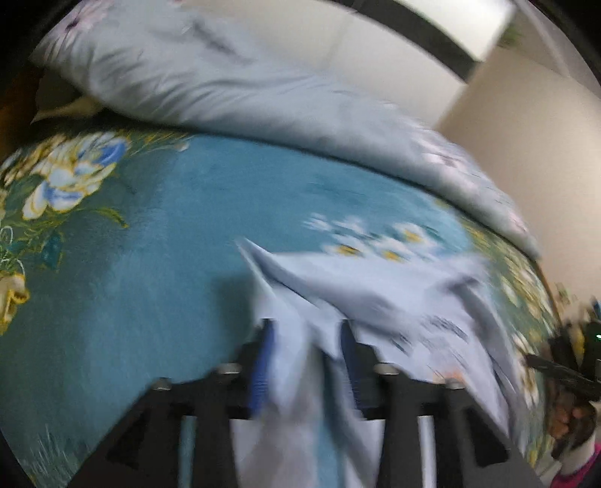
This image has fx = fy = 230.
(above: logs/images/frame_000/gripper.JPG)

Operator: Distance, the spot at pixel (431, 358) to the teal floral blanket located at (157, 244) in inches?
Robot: 11.4
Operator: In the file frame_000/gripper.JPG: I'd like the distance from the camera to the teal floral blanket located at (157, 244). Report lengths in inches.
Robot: 7.0
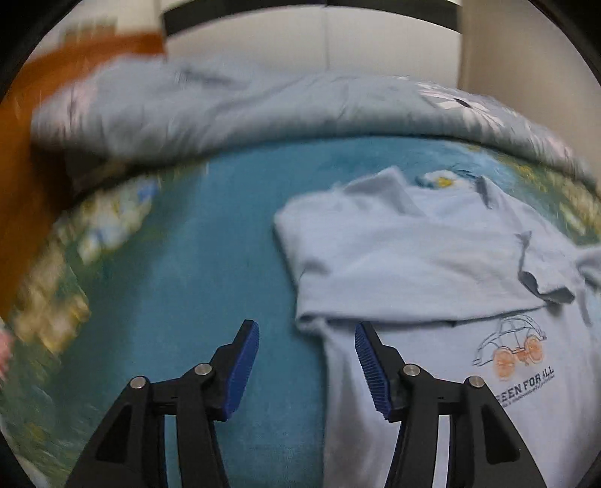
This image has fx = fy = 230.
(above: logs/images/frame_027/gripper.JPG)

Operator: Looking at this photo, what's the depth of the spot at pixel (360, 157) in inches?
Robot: 12.2
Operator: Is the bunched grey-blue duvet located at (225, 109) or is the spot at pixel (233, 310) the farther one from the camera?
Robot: bunched grey-blue duvet located at (225, 109)
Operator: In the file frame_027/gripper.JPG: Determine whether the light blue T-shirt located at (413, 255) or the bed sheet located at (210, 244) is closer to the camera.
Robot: light blue T-shirt
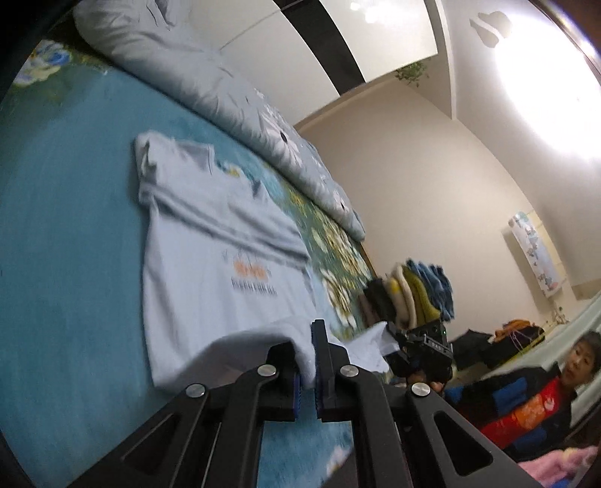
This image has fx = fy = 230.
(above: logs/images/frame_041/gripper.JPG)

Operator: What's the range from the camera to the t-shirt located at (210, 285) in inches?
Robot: 9.2
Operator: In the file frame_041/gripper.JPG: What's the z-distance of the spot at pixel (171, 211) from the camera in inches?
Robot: 9.0
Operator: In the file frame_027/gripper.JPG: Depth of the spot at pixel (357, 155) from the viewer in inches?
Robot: 12.4
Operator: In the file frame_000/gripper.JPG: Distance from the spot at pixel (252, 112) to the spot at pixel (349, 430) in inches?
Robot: 16.2
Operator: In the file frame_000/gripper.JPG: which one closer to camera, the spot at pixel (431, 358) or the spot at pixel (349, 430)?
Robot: spot at pixel (349, 430)
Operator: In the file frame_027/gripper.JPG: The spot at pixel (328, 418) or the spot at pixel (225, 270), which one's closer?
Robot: spot at pixel (328, 418)
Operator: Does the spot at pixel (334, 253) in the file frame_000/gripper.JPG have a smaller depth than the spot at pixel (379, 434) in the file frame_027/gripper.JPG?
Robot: no
